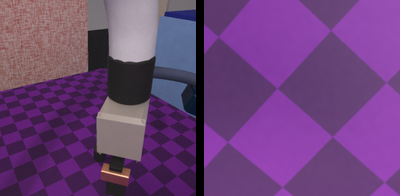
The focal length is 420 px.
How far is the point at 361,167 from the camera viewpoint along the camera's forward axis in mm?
239

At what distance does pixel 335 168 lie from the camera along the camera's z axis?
238mm

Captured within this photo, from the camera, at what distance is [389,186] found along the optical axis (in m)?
0.243

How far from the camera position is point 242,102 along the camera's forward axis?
0.224 m

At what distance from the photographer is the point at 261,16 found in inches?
8.41
